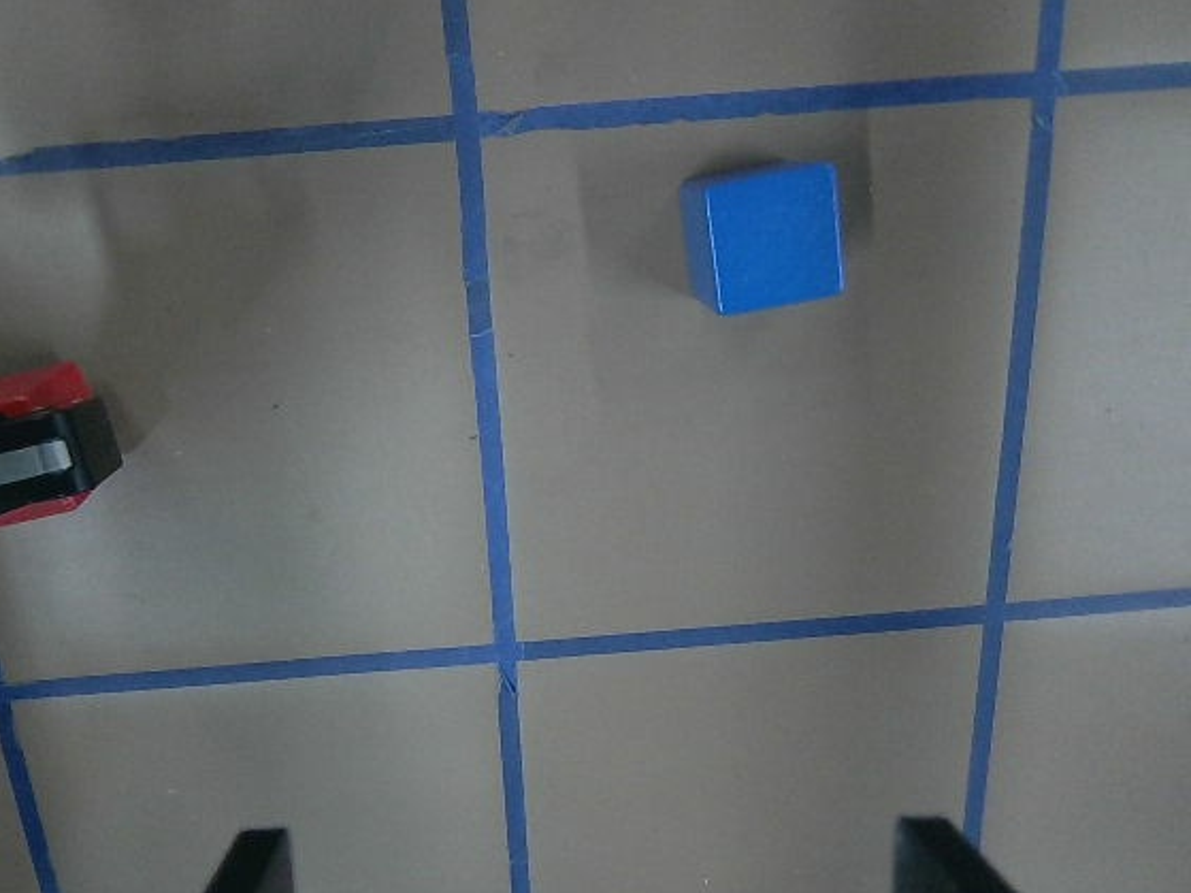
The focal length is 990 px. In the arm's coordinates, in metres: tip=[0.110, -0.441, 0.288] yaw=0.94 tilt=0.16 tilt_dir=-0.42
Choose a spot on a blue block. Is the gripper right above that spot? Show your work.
Blue block: pixel (761, 226)
Going straight down, the gripper lands at: (521, 453)
Offset right in the image ≈ 0.089 m
Offset up in the image ≈ 0.095 m
Image right, in the arm's axes = (cos(yaw), sin(yaw)) = (cos(0.94), sin(0.94)) = (0.590, 0.808)
Image up, in the arm's axes = (-sin(yaw), cos(yaw)) = (-0.808, 0.590)
Move = offset right × image right + offset up × image up = 0.089 × (0.590, 0.808) + 0.095 × (-0.808, 0.590) = (-0.024, 0.128) m
Goal = tip + move = (0.110, -0.441) + (-0.024, 0.128) = (0.086, -0.313) m
Length of the move = √((-0.024)² + 0.128²) = 0.130 m
Lined up (within 0.02 m)? 0.130 ≥ 0.02, so no
